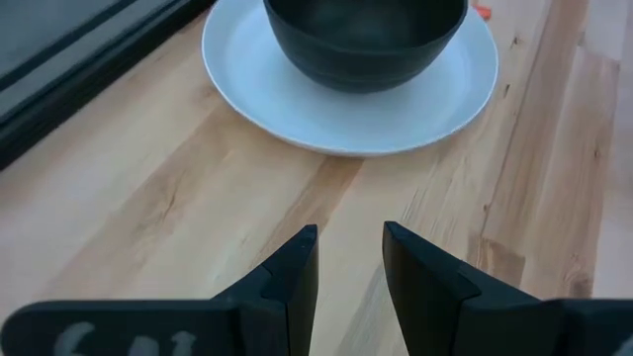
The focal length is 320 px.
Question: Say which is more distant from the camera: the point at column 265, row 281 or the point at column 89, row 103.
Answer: The point at column 89, row 103.

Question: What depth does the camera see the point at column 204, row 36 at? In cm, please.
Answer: Roughly 26.6 cm.

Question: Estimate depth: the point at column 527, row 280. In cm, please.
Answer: Roughly 20.8 cm.

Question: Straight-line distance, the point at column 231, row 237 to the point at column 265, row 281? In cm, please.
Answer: Roughly 15.3 cm.

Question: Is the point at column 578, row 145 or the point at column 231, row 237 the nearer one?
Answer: The point at column 231, row 237.

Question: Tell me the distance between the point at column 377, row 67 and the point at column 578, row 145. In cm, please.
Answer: Roughly 19.3 cm.

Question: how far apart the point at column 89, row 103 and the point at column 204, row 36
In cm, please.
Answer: Roughly 10.8 cm.

